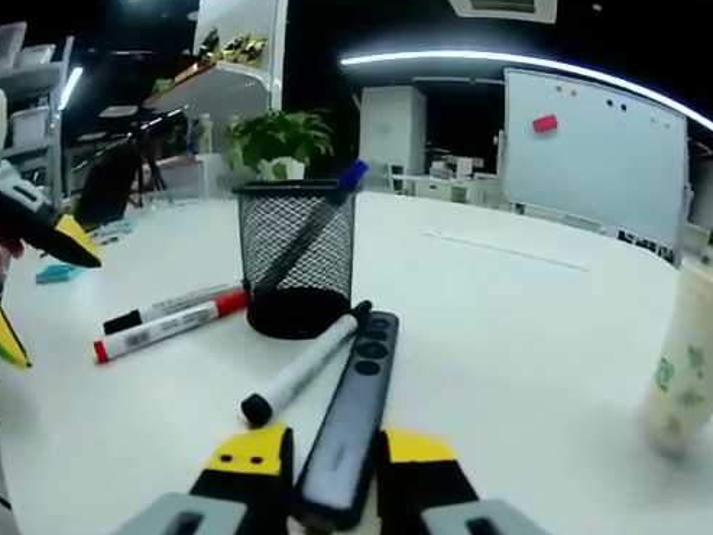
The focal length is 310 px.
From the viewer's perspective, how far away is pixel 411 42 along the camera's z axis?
309.4cm

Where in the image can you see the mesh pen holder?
[297,262]

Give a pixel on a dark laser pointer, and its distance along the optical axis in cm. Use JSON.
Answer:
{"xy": [352, 407], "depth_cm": 12.4}

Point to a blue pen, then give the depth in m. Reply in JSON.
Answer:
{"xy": [318, 226], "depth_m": 0.174}

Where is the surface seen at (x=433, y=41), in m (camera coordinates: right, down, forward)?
(0.998, -2.841, 2.955)

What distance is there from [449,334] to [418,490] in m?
0.16

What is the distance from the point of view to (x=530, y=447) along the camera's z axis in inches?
4.28

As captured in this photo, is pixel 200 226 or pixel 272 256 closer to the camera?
pixel 272 256

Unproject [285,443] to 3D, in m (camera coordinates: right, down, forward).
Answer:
(-0.022, 0.057, 0.085)

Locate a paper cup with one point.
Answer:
[694, 356]

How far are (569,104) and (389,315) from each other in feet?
4.24

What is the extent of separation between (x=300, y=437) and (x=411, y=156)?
5.64 metres

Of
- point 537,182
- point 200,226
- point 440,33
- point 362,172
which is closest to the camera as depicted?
point 362,172

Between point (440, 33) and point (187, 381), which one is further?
point (440, 33)

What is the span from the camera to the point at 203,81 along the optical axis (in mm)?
974

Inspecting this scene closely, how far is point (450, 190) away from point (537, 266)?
2813mm

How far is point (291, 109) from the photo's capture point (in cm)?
411.9

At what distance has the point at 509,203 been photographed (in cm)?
114.9

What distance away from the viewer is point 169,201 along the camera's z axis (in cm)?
83.9

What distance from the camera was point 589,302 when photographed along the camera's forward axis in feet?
0.89

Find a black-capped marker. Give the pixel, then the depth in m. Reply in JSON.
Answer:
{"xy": [301, 367], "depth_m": 0.149}

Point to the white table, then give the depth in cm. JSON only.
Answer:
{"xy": [528, 327], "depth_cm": 21.9}

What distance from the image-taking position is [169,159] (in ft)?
3.25
